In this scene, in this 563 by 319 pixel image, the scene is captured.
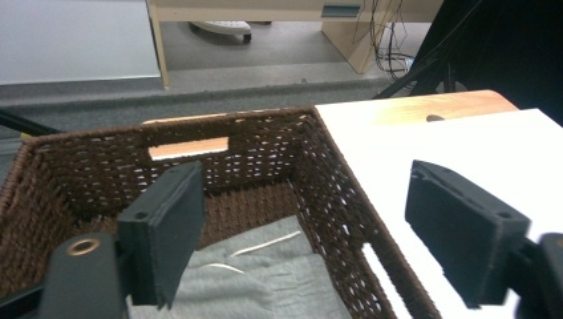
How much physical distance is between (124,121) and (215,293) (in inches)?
49.76

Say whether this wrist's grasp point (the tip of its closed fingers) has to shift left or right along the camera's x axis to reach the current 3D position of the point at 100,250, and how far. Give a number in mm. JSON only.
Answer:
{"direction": "left", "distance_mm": 47}

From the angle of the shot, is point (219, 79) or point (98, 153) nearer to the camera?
point (98, 153)

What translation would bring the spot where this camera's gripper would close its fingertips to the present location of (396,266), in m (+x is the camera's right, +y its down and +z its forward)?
(0.074, 0.070, 0.096)

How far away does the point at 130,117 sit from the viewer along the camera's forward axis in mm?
1310

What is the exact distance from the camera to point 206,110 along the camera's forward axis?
4.639 feet

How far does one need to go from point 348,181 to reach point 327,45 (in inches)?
77.81

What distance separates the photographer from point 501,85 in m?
1.314

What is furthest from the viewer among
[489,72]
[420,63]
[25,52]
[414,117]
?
[420,63]

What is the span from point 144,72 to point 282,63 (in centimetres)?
80.6

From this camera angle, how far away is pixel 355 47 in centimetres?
181.6

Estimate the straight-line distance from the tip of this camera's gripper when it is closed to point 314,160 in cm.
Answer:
20.1

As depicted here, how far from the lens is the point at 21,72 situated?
3.839 ft

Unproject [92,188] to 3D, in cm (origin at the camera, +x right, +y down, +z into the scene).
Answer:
(-18.6, 2.8, 28.2)

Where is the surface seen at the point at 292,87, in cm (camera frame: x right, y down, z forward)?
(6.5, -41.4, 164.5)

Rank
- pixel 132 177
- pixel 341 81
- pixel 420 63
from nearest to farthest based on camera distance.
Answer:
pixel 132 177 < pixel 420 63 < pixel 341 81

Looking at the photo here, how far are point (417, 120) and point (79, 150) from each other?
55.1 centimetres

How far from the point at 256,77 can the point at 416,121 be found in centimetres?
123.3

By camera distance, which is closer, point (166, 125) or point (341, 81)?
point (166, 125)

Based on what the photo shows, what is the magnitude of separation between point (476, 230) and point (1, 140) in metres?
1.498

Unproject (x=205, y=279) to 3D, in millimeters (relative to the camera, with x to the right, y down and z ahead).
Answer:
(-65, 102, 244)

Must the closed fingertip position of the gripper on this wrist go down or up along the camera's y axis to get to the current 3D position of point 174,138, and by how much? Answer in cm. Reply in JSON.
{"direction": "up", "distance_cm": 2.7}

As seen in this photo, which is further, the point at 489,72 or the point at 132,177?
the point at 489,72

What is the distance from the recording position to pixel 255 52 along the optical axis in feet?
6.026

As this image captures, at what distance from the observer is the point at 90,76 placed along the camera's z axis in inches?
50.67

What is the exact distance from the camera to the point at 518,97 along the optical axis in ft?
4.083

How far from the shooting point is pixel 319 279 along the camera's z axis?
0.891ft
